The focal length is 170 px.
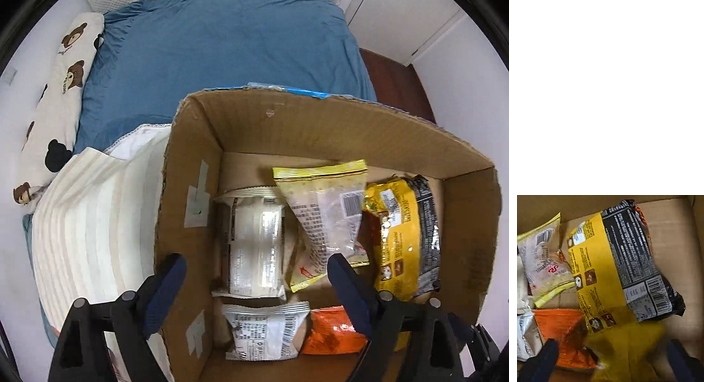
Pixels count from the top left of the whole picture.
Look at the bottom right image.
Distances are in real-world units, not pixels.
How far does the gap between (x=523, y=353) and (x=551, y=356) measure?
0.664 ft

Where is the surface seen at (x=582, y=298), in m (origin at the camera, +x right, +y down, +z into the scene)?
(-0.034, 0.012, 0.206)

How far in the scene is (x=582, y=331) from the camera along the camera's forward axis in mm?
206

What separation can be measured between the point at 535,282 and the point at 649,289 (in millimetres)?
166

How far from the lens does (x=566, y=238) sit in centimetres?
23.2

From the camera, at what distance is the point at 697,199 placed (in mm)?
158

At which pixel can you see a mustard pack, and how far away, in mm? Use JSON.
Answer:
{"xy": [630, 356], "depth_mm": 165}

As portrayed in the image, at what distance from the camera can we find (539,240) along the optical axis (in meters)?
0.240

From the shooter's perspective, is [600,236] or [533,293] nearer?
[600,236]

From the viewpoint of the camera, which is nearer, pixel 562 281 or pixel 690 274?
pixel 690 274

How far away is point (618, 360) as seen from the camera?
166 millimetres

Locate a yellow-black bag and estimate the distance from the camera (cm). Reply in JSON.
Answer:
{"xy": [622, 264], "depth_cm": 18.8}

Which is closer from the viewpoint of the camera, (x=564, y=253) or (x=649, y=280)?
(x=649, y=280)

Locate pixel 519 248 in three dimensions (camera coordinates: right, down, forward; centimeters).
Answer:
(-15.3, -6.8, 24.6)

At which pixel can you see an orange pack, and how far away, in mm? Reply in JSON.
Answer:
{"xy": [559, 326], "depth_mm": 203}

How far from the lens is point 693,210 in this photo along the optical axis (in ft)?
0.609

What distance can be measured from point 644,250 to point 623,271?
3.3 cm

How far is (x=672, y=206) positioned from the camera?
8.24 inches

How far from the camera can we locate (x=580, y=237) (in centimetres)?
21.3

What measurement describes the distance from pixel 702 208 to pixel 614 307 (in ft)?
0.505
